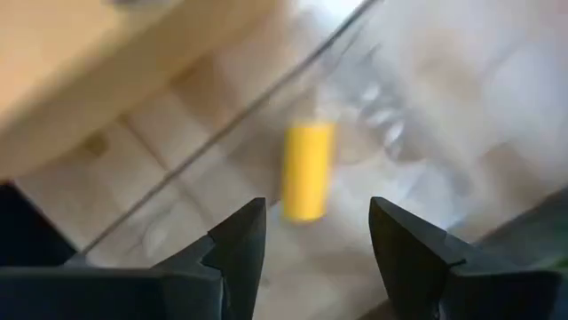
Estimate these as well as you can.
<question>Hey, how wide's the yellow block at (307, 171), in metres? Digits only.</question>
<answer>0.037</answer>
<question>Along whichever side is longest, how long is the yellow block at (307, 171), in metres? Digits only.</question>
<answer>0.076</answer>
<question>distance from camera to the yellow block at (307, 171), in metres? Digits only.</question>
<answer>0.205</answer>
